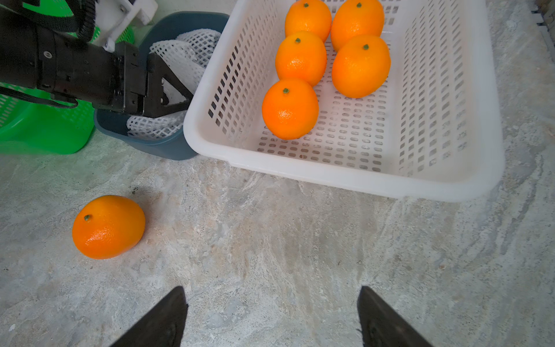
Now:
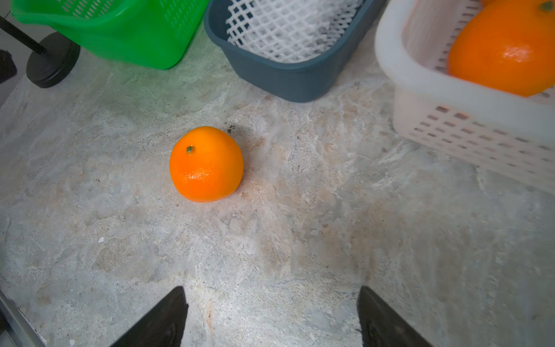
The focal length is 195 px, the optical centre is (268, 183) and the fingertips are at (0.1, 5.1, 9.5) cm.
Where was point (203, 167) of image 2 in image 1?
[100, 228]
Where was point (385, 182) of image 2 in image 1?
[248, 202]
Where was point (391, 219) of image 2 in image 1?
[254, 227]
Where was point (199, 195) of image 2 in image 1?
[103, 252]
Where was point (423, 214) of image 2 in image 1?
[273, 217]
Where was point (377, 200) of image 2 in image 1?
[244, 217]
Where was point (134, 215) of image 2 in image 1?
[48, 291]
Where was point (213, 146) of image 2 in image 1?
[108, 210]
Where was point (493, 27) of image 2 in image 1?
[270, 103]
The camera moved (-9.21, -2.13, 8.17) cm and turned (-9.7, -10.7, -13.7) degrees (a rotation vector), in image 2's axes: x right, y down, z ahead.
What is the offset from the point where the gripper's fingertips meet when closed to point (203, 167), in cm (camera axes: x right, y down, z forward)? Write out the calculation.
In image 1: (100, 228)
Lens distortion: small
Without the rotation = (100, 228) rotated by (9.7, 10.7, 13.7) degrees = (155, 160)
Parallax in x = 155 - 203 = -48 px
Pixels from centre = 155 - 268 = -113 px
Depth = (focal length * move right - pixels from centre * move ahead) / parallax = (195 * (-9.21) - (-113) * 8.17) / (-48) = (-1795.95 - (-923.21)) / (-48) = -872.74 / (-48) = 18.2 cm
Right of the camera = (x - centre x) * depth / focal length = (203 - 268) * 18.2 / 195 = -6.1 cm
Down from the camera = (y - centre y) * depth / focal length = (167 - 183) * 18.2 / 195 = -1.5 cm
From the fingertips = (right, down, depth) - fingertips = (-6.1, -1.5, 18.2) - (0.1, 5.1, 9.5) = (-6.2, -6.6, 8.7) cm
Between the fingers? no
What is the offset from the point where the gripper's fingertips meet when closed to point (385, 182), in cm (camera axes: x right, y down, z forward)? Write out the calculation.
In image 1: (248, 202)
Lens distortion: small
Without the rotation = (248, 202) rotated by (9.7, 10.7, 13.7) degrees = (284, 168)
Parallax in x = 284 - 385 = -101 px
Pixels from centre = 284 - 268 = 16 px
Depth = (focal length * move right - pixels from centre * move ahead) / parallax = (195 * (-9.21) - 16 * 8.17) / (-101) = (-1795.95 - 130.72) / (-101) = -1926.67 / (-101) = 19.1 cm
Right of the camera = (x - centre x) * depth / focal length = (385 - 268) * 19.1 / 195 = 11.5 cm
Down from the camera = (y - centre y) * depth / focal length = (182 - 183) * 19.1 / 195 = -0.1 cm
From the fingertips = (right, down, depth) - fingertips = (11.5, -0.1, 19.1) - (0.1, 5.1, 9.5) = (11.4, -5.2, 9.6) cm
Between the fingers? no
